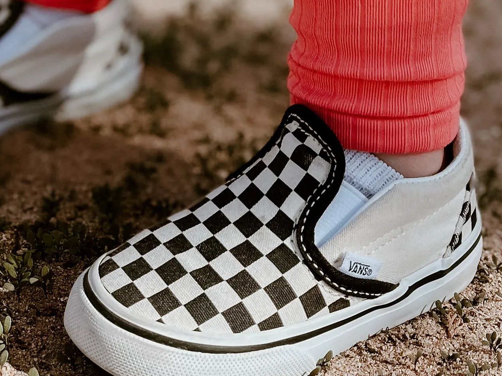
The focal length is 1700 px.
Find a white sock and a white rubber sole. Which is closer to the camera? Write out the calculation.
White sock: pixel (26, 32), depth ≈ 69.7 cm
White rubber sole: pixel (245, 350), depth ≈ 55.5 cm
Depths: 55.5 < 69.7
Answer: white rubber sole
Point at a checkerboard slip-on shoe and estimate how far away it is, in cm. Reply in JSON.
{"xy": [280, 266], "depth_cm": 56.5}
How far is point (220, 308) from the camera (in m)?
0.56
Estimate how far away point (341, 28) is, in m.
0.56
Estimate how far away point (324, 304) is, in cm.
56.9
